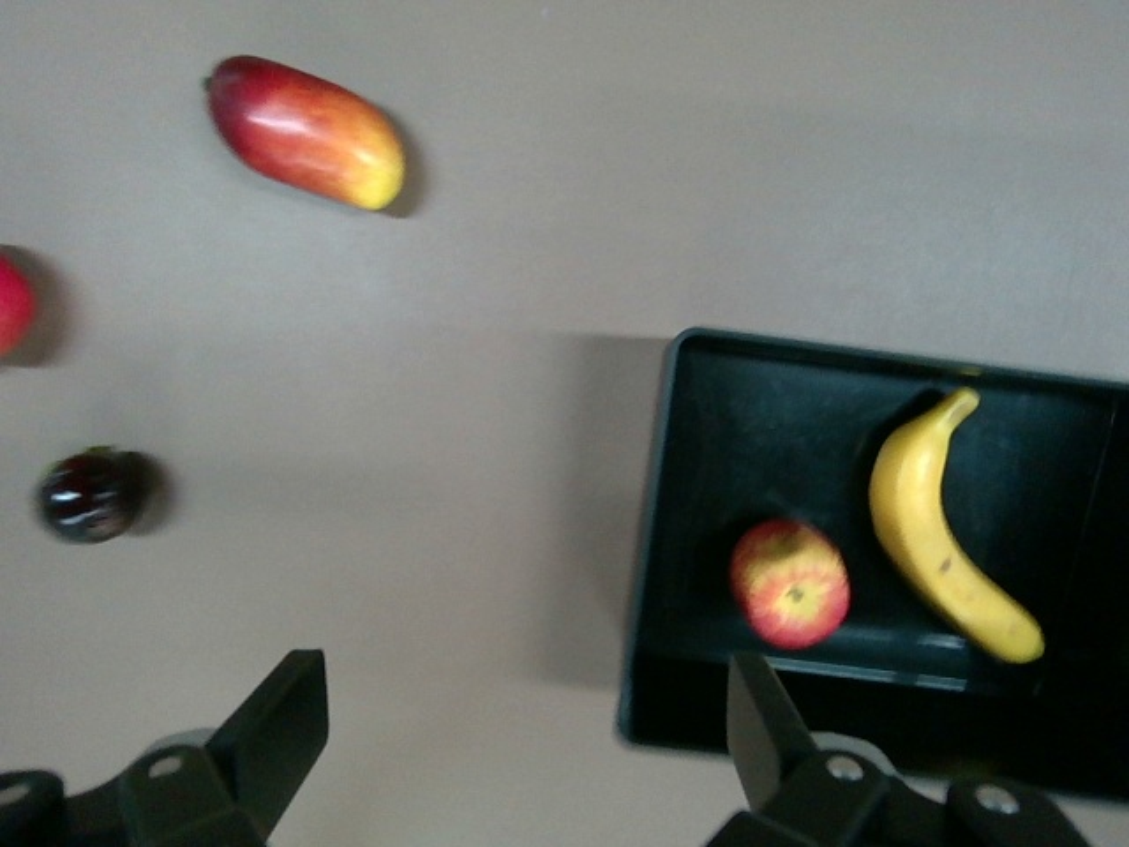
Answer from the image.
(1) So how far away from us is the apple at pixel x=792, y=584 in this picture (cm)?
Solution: 40.6cm
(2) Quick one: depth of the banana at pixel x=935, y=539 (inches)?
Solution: 16.9in
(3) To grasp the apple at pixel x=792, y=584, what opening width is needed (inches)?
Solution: 2.7in
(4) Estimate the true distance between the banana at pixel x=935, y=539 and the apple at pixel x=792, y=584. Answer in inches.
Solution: 4.1in
